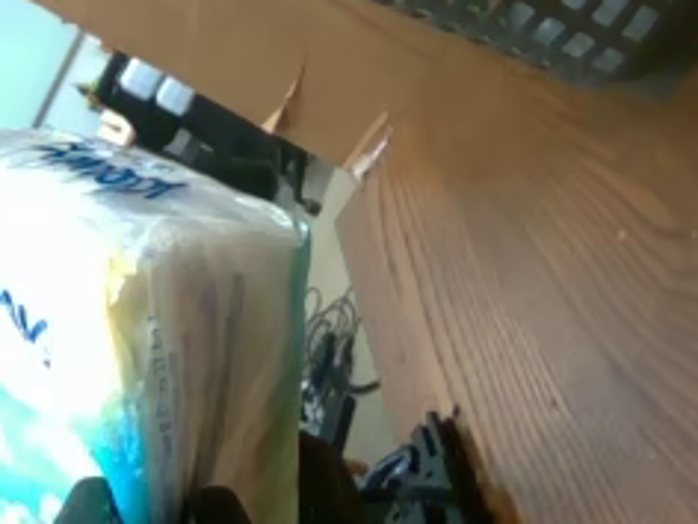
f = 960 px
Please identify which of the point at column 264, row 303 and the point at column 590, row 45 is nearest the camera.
the point at column 264, row 303
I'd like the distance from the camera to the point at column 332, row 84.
99.1 cm
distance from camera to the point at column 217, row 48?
94.4 cm
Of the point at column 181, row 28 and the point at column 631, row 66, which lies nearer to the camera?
the point at column 631, row 66
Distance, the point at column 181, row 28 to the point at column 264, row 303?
87.0 cm
